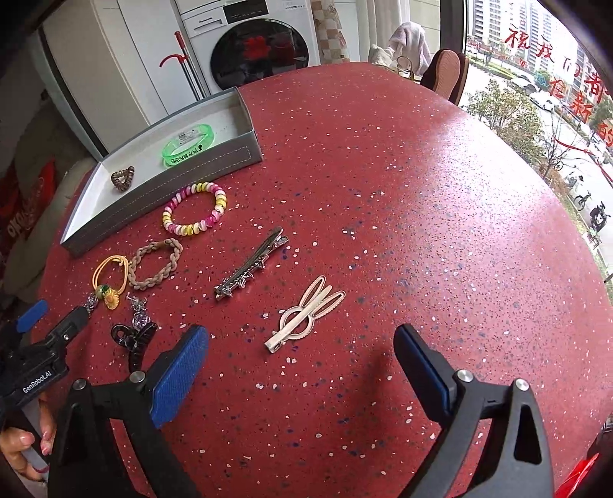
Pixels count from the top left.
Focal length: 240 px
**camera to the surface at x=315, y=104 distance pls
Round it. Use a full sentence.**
Looking through the camera, the surface at x=315, y=104 is about 11 inches away.

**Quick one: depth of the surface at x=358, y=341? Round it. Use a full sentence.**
As far as I can tell, the surface at x=358, y=341 is 5 inches from the camera.

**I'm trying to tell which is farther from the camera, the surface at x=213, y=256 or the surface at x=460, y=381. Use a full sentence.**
Out of the surface at x=213, y=256 and the surface at x=460, y=381, the one further from the camera is the surface at x=213, y=256.

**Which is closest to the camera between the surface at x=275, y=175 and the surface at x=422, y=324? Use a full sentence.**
Between the surface at x=422, y=324 and the surface at x=275, y=175, the nearer to the camera turns out to be the surface at x=422, y=324.

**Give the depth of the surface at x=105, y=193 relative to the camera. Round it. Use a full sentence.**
The camera is separated from the surface at x=105, y=193 by 11 inches.

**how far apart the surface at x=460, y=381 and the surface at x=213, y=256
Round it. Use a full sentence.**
Between the surface at x=460, y=381 and the surface at x=213, y=256, the distance is 7 inches.

